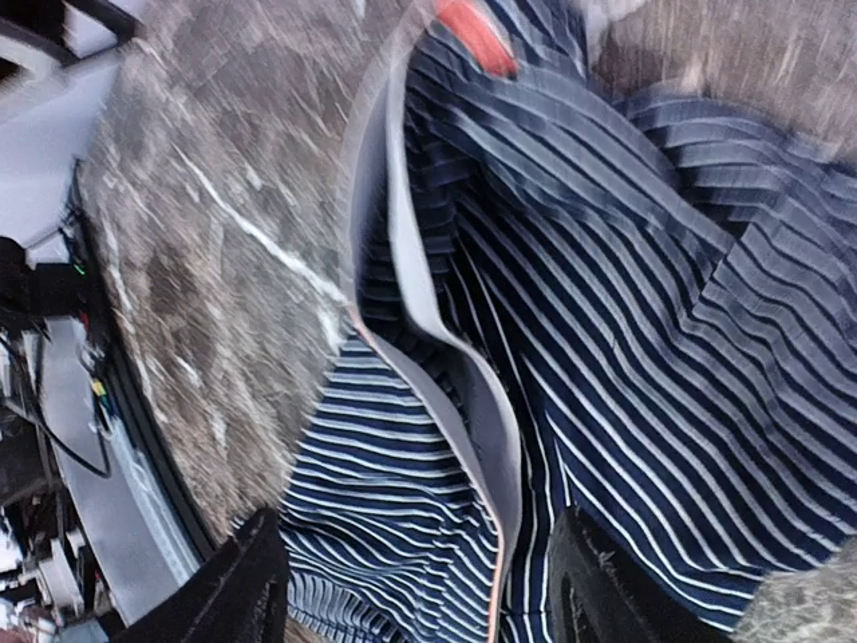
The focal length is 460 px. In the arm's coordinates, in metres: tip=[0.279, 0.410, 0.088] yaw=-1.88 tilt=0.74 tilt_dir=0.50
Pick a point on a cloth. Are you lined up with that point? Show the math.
Cloth: at (644, 255)
Going straight down, the gripper lands at: (518, 484)
Gap right in the image ≈ 0.040 m
Gap up in the image ≈ 0.072 m
Image right, in the arm's axes = (cos(yaw), sin(yaw)) = (cos(-1.88), sin(-1.88)) = (-0.304, -0.953)
Image up, in the arm's axes = (-sin(yaw), cos(yaw)) = (0.953, -0.304)
Move = gap right × image right + gap up × image up = 0.040 × (-0.304, -0.953) + 0.072 × (0.953, -0.304) = (0.056, -0.060) m
New position = tip + move = (0.279, 0.410) + (0.056, -0.060) = (0.335, 0.350) m
Length of the move = √(0.056² + (-0.060)²) = 0.082 m
Lined up (within 0.02 m)? 0.082 ≥ 0.02, so no
